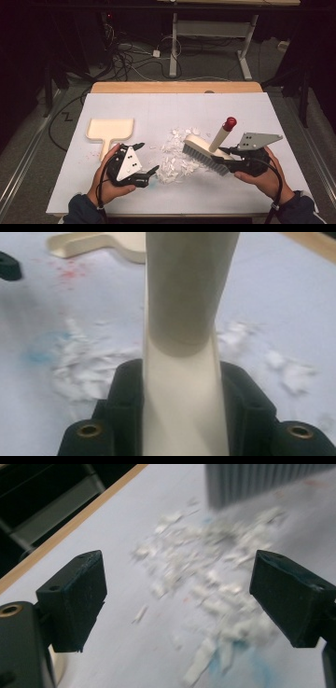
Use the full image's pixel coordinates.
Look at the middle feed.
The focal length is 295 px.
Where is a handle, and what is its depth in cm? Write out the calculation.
Pixel: (187, 382)
Edge pixels: (143, 375), (220, 376)
Size in pixels = √((220 - 143)² + (376 - 375)²) = 77 px
True size ≈ 2.5 cm
Distance from the camera = focal length × true size / size in pixels = 295 × 2.5 / 77 = 9.6 cm
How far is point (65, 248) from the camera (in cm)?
39.6
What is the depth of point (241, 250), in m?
0.426
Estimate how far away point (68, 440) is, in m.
0.068
